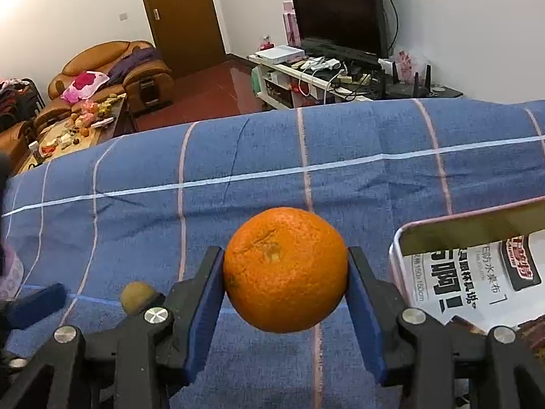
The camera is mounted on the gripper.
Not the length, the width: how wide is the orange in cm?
~4.3cm

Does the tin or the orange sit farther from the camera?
The tin

